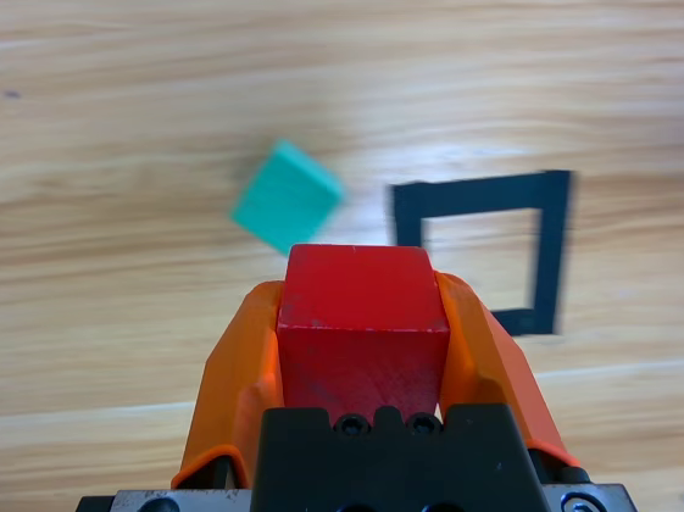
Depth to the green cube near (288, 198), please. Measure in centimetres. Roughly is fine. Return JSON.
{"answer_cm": 22}
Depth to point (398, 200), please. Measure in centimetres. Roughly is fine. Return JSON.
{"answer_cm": 27}
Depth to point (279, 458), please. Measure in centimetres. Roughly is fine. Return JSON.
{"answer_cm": 7}
